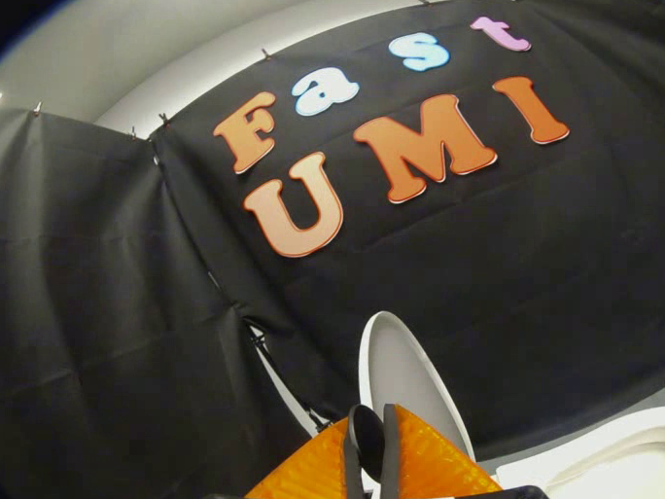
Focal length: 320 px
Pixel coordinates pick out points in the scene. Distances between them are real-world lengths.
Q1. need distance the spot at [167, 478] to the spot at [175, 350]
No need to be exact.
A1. 42 cm.

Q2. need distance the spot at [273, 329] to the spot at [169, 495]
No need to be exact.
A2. 73 cm.

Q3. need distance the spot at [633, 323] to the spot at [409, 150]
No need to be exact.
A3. 101 cm.

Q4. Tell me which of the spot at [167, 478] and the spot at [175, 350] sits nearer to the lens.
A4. The spot at [167, 478].

